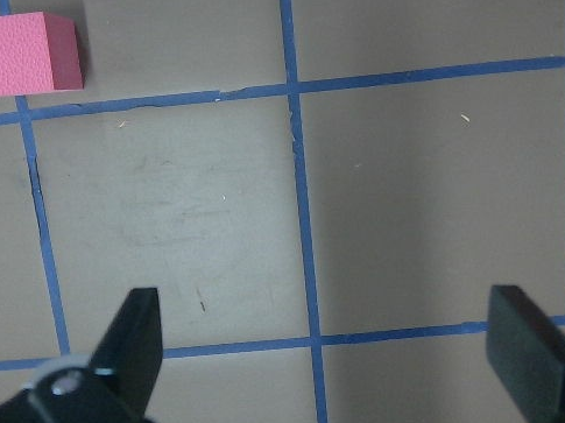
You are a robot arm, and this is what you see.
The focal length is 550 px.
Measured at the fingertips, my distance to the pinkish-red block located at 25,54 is 0.350 m.
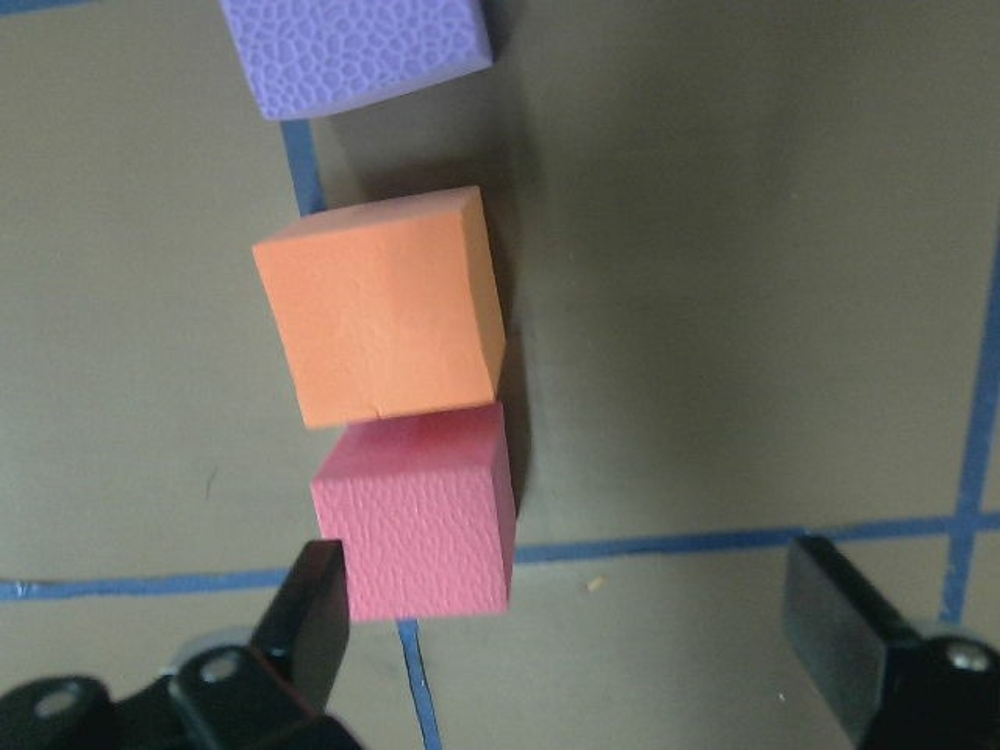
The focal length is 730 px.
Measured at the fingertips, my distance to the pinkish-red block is 0.090 m.
